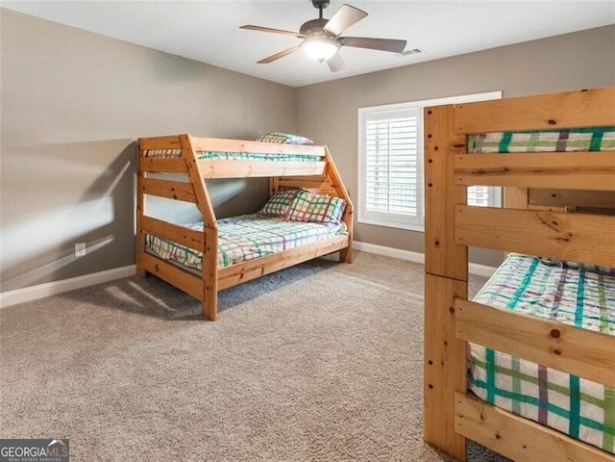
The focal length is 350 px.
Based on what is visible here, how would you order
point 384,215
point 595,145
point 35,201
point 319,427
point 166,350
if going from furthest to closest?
point 384,215 > point 35,201 > point 166,350 > point 319,427 > point 595,145

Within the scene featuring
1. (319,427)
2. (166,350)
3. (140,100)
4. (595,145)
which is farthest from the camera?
(140,100)

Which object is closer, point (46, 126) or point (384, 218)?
point (46, 126)

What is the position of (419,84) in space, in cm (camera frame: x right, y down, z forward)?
(131, -171, 411)

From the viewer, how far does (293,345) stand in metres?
2.32

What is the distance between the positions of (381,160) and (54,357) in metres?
3.86

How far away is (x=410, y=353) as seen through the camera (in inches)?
86.9

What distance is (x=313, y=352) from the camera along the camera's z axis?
7.29 feet

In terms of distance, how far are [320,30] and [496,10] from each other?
145cm

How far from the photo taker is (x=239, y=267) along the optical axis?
2881 mm

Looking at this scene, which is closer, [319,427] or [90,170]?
[319,427]

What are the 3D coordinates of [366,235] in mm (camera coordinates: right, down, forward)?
(807, 59, 4801)

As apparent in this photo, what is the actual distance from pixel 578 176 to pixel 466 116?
389 millimetres

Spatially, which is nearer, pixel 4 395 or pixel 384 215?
pixel 4 395

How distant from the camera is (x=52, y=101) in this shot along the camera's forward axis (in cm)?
304

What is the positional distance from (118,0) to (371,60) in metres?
2.55

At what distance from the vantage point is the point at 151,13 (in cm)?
281

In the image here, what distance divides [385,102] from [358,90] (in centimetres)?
45

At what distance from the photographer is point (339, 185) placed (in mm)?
4238

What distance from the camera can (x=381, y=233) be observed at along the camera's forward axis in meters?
4.63

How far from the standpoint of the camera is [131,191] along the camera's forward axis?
11.9ft

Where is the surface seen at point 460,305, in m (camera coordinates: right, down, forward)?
(0.56, 0.27, 1.29)

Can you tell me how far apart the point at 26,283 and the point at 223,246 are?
1.76m
